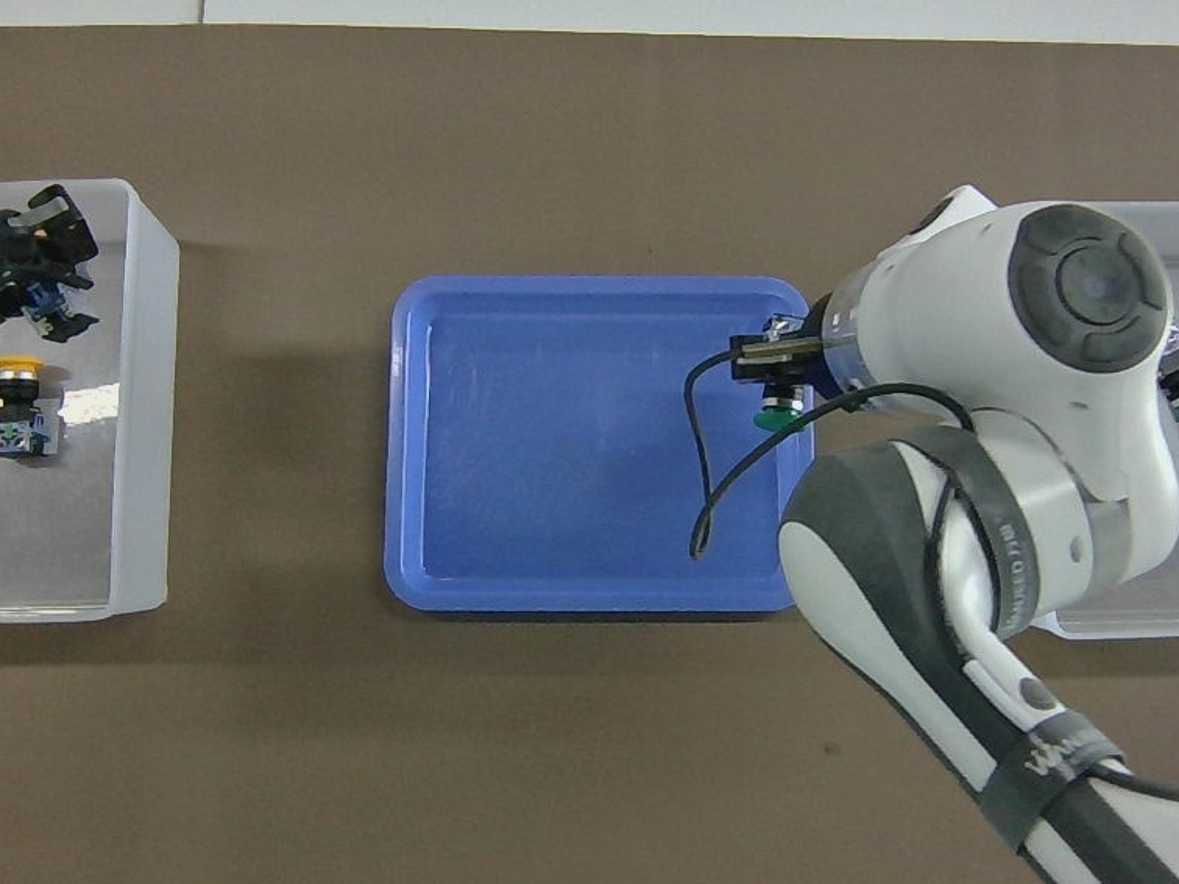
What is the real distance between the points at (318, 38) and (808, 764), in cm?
73.8
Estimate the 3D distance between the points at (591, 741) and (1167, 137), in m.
0.71
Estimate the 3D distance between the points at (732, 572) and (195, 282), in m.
0.51
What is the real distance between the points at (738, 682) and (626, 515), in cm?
16.1
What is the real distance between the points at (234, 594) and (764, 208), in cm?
54.2
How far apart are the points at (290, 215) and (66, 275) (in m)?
0.22
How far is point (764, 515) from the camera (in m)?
0.87
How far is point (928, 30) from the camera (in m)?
0.94
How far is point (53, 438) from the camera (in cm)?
86.4
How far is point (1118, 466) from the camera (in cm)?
44.5
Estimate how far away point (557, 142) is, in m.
0.92
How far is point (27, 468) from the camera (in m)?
0.86
